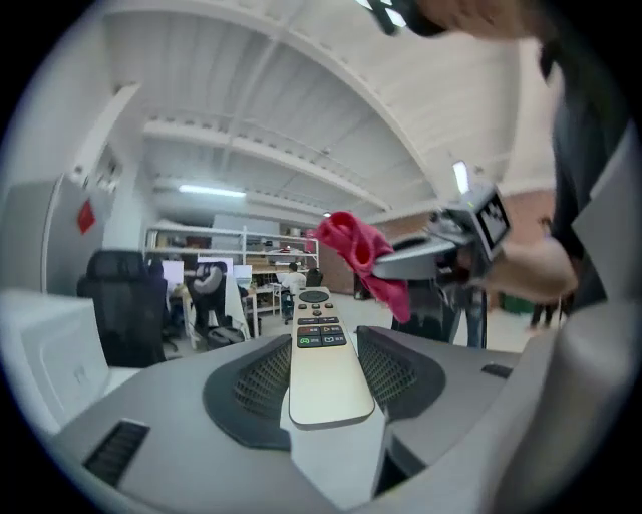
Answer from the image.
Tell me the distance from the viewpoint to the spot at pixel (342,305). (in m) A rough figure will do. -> Measured from the camera, the spot at pixel (342,305) is 4.0 m away.
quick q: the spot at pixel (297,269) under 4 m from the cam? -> Yep
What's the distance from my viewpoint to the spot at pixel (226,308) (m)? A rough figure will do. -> The camera depth at the spot at pixel (226,308) is 1.3 m.
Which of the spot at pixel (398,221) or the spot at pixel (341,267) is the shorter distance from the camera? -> Between the spot at pixel (398,221) and the spot at pixel (341,267), the one more in the foreground is the spot at pixel (398,221).
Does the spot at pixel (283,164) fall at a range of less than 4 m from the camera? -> Yep
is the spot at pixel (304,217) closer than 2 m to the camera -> Nope
